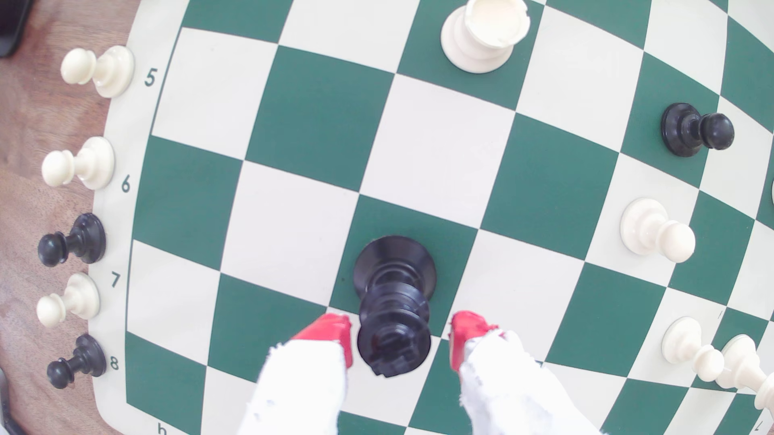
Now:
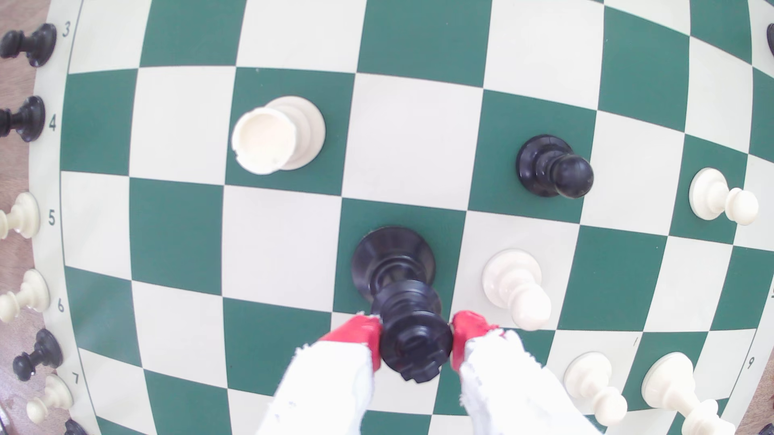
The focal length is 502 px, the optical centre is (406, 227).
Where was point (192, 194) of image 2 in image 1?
[353, 77]
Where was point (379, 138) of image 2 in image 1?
[557, 67]
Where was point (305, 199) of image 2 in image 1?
[478, 107]
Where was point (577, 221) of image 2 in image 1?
[697, 185]
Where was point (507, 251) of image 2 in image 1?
[645, 198]
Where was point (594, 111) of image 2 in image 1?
[717, 95]
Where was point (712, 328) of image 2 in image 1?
[771, 318]
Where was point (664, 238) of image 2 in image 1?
[752, 221]
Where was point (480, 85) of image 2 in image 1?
[642, 47]
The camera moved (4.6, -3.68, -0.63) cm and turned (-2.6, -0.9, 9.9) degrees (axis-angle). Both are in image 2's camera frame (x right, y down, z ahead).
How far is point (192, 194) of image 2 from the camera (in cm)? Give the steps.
In image 1: (353, 77)
Lens distortion: too large to triangulate
Depth by eye ~ 14.3 cm
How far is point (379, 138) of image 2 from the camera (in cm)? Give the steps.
In image 1: (557, 67)
Lens distortion: too large to triangulate
Depth by eye ~ 14.2 cm
